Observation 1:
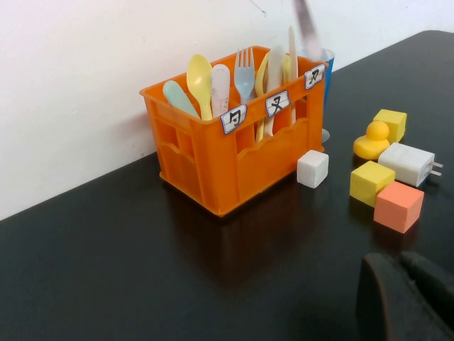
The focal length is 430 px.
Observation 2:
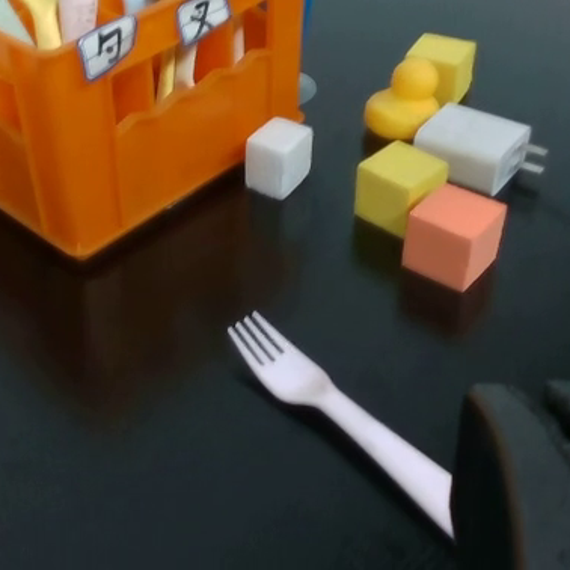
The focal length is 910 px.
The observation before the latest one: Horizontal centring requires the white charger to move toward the left.
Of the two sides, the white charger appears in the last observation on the right.
